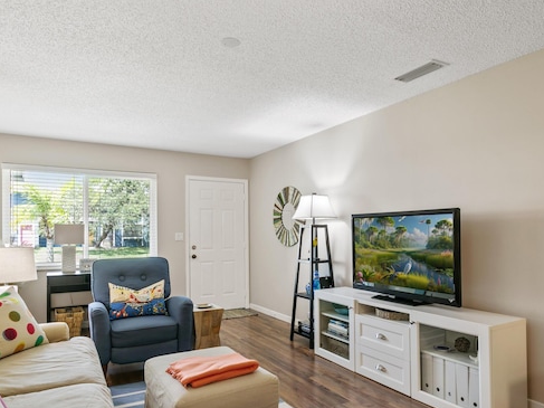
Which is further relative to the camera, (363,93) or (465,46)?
(363,93)

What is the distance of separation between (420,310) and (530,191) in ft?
3.69

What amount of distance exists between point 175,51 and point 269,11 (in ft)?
2.55

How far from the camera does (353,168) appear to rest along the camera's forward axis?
13.9 feet

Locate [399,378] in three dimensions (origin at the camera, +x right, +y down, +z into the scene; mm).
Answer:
(973, 1330, 3031)

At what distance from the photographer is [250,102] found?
368 centimetres

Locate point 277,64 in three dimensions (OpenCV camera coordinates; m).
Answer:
(0.04, -0.98, 2.86)

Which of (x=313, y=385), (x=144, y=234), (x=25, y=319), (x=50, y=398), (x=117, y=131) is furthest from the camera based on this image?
(x=144, y=234)

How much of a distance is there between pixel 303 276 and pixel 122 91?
9.63 feet

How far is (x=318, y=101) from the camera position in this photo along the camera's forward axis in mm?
3654

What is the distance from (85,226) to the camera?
17.3 feet

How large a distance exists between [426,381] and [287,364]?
1.27 m

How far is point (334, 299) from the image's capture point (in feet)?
12.2

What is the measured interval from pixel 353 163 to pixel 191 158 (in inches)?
107

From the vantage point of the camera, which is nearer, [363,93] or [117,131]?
[363,93]

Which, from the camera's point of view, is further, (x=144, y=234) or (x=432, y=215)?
(x=144, y=234)

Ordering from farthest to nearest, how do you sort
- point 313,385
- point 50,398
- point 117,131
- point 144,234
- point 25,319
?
point 144,234 → point 117,131 → point 313,385 → point 25,319 → point 50,398

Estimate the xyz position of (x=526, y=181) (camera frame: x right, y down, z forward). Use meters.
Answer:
(1.74, -0.15, 2.72)

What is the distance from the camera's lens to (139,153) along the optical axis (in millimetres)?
5625

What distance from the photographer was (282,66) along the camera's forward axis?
290 cm

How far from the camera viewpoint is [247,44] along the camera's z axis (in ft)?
8.40

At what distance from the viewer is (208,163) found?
613cm

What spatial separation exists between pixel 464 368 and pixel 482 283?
67cm
